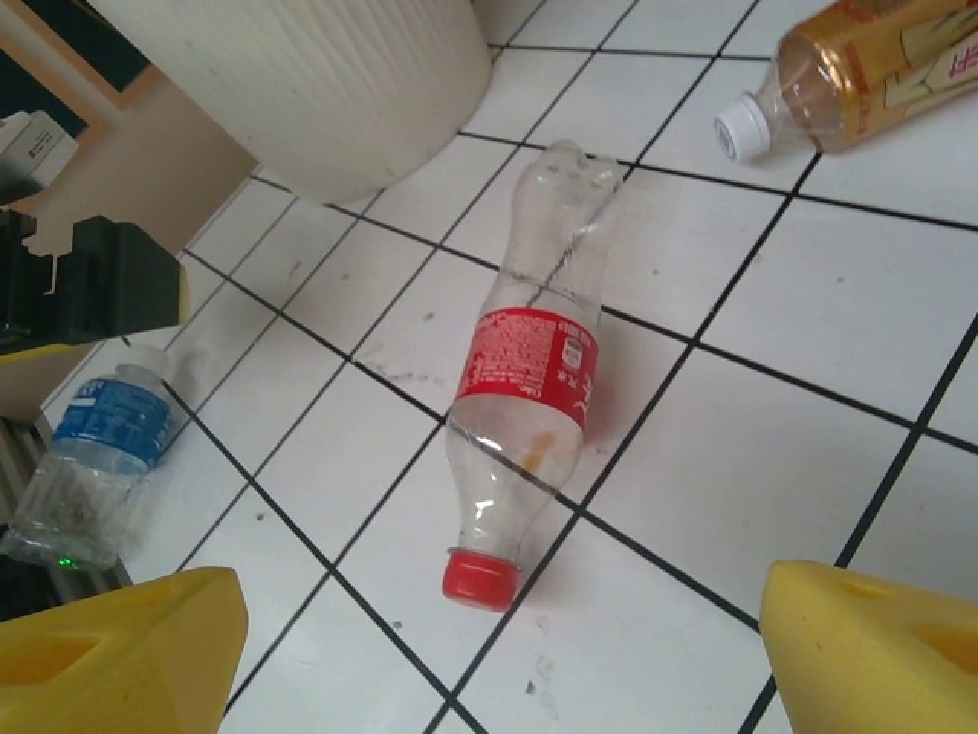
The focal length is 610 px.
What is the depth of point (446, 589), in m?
0.243
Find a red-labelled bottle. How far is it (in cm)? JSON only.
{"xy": [527, 390], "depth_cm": 25.6}
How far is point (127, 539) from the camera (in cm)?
41.3
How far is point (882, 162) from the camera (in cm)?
30.2
